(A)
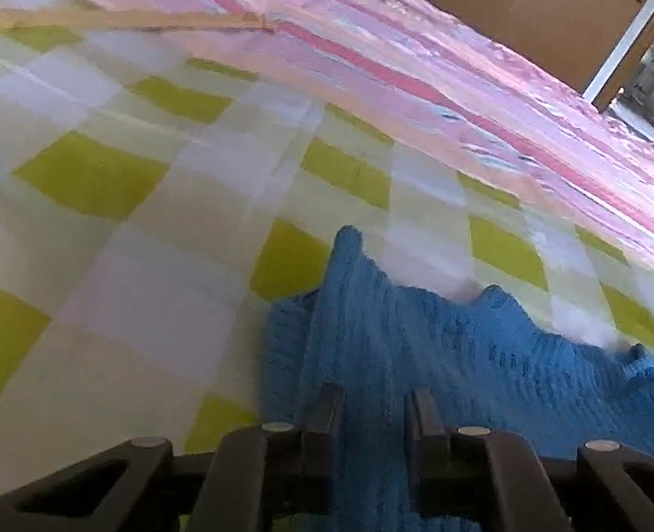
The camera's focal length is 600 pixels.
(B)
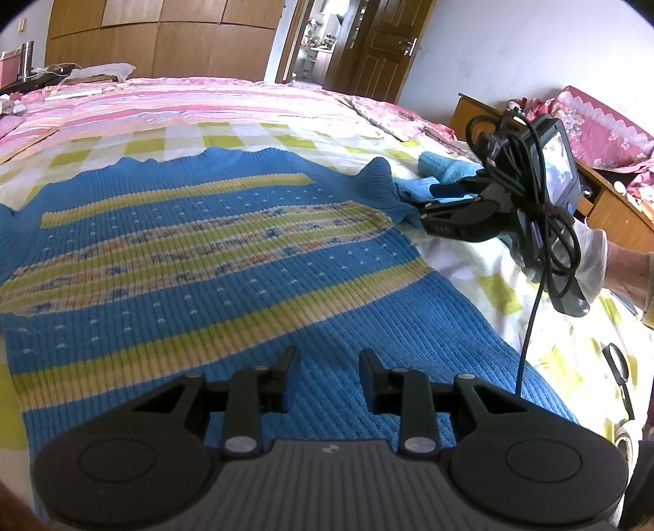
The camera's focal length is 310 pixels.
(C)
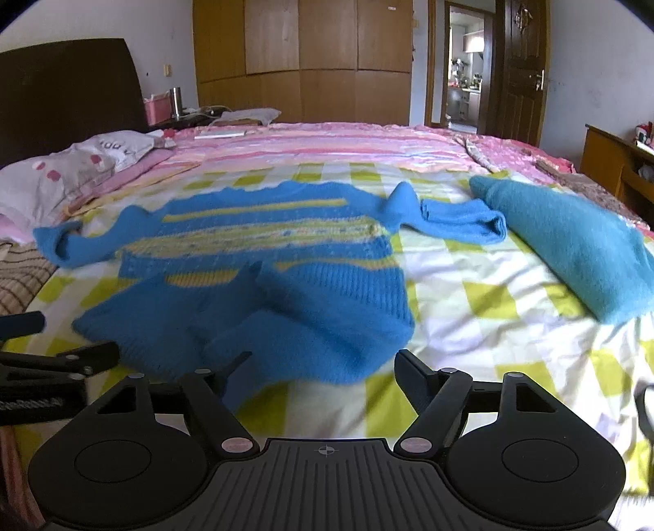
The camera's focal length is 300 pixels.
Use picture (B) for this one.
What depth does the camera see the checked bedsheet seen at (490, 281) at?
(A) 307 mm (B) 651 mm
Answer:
A
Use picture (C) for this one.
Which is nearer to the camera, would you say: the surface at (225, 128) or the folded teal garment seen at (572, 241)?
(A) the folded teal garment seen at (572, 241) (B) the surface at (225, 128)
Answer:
A
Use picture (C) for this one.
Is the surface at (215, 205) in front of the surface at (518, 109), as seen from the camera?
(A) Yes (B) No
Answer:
A
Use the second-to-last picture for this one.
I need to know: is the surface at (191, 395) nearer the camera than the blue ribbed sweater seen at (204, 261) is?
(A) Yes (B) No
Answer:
A
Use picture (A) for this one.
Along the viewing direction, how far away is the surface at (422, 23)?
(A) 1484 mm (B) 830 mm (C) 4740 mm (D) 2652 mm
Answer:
B
